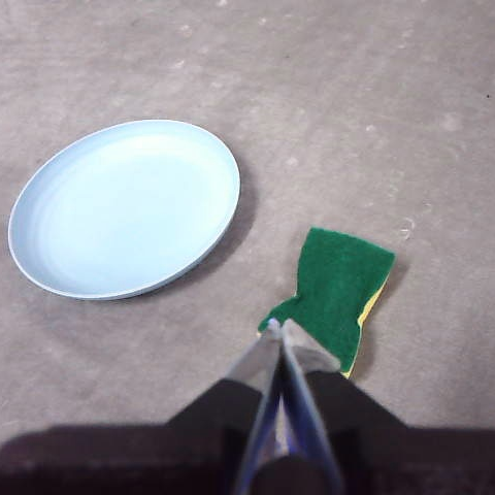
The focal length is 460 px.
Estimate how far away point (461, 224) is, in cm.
37.8
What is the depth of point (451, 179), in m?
0.406
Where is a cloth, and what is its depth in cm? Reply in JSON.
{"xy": [341, 290], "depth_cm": 31.7}
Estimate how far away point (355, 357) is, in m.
0.297
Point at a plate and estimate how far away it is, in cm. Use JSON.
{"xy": [127, 206], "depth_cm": 42.2}
